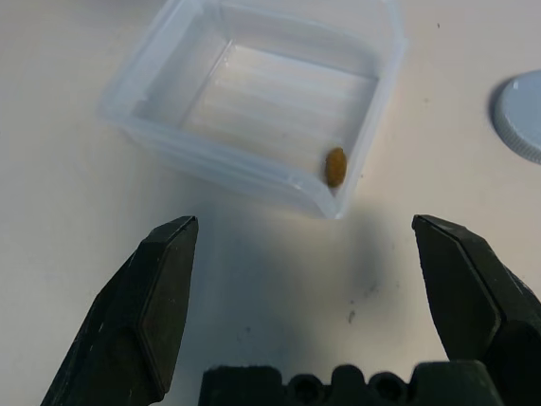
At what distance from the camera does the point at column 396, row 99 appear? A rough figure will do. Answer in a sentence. The camera is 16 cm from the point at column 396, row 99.
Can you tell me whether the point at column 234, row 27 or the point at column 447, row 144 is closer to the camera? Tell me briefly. The point at column 447, row 144.
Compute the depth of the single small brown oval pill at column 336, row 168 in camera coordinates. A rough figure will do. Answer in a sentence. The single small brown oval pill at column 336, row 168 sits about 14 cm away.
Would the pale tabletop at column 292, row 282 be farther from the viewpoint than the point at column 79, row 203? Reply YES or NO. NO
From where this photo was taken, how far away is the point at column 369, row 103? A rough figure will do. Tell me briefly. It's 16 cm away.
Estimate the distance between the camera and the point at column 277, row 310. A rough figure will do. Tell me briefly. Depth: 13 cm.
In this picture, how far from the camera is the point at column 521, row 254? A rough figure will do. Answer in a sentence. The camera is 12 cm from the point at column 521, row 254.
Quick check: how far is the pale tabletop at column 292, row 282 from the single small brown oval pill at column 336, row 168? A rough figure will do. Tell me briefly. Straight line: 5 cm.
